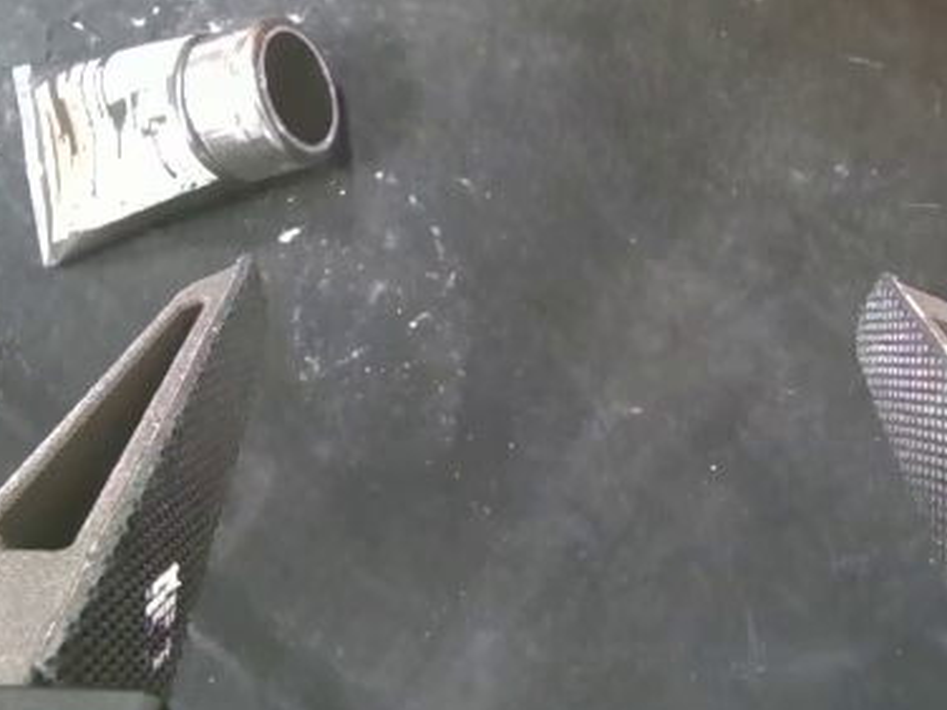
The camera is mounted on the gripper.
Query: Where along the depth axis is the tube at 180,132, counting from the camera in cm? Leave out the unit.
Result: 25.4
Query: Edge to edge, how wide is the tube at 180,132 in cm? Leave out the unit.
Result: 5.0
